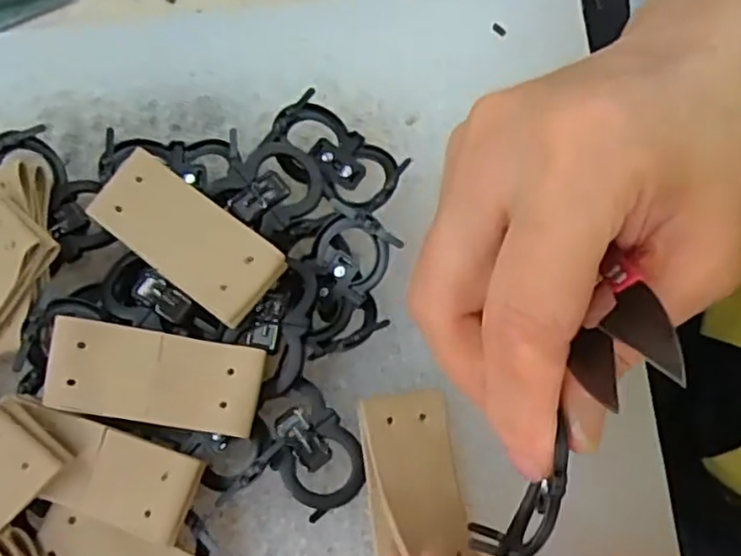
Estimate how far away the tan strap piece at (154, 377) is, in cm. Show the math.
Opposite edges: (48, 359), (259, 395)
Real size ≈ 6.5 cm
Size in pixels = √((259 − 48)² + (395 − 359)²) = 214 px
Focal length ≈ 670 px
Depth = focal length × real size ÷ size in pixels = 670 × 6.5 ÷ 214 = 20.4 cm
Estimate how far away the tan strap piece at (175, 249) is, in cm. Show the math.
Opposite edges: (108, 180), (262, 296)
Real size ≈ 6.1 cm
Size in pixels = √((262 − 108)² + (296 − 180)²) = 193 px
Depth = focal length × real size ÷ size in pixels = 670 × 6.1 ÷ 193 = 21.2 cm
